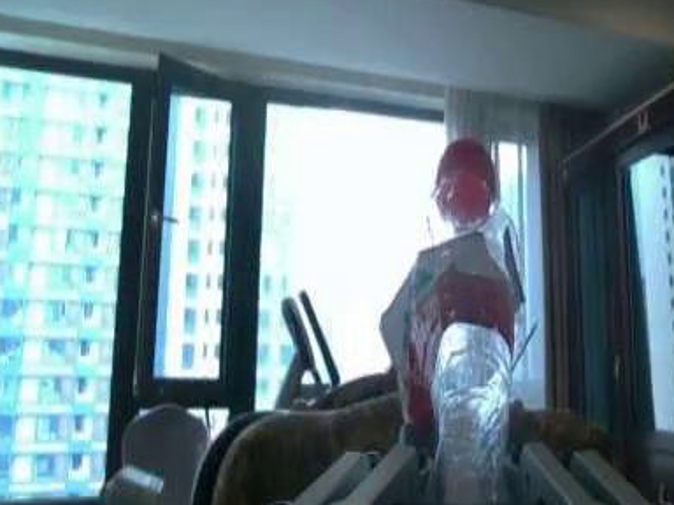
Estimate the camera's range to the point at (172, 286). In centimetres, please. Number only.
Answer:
339
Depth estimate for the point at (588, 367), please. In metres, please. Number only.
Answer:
3.20
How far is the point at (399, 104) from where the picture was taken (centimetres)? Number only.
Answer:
368
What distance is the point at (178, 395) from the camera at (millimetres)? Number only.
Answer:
3334
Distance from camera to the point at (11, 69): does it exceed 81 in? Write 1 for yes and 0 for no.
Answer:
1
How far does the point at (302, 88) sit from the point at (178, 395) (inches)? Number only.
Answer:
61
